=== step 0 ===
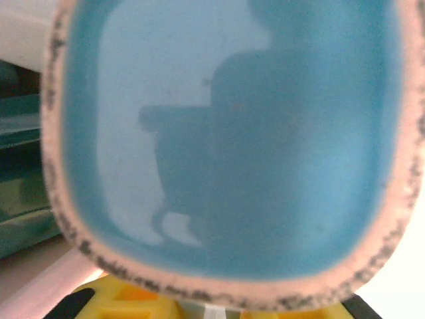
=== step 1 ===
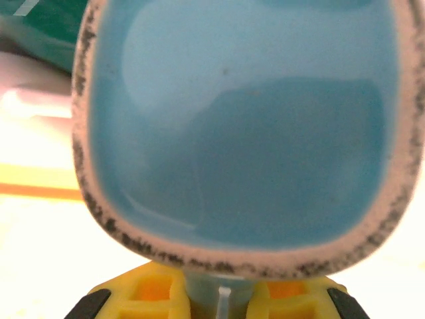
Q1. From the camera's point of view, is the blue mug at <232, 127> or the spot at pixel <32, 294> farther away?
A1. the spot at pixel <32, 294>

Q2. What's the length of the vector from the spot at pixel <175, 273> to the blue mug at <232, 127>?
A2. 0.04 m

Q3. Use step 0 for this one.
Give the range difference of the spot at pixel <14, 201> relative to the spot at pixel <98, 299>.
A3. 0.03 m

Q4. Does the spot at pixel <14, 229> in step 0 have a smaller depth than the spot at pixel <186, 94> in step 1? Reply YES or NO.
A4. NO

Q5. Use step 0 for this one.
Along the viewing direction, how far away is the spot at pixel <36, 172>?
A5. 0.10 m

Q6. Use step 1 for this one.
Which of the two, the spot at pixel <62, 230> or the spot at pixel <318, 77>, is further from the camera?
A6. the spot at pixel <62, 230>

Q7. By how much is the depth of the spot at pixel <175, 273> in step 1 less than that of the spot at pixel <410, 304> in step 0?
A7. 0.06 m

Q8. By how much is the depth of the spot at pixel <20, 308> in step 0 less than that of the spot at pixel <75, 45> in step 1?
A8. 0.05 m

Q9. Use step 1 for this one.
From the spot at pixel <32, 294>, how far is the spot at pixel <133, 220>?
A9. 0.28 m

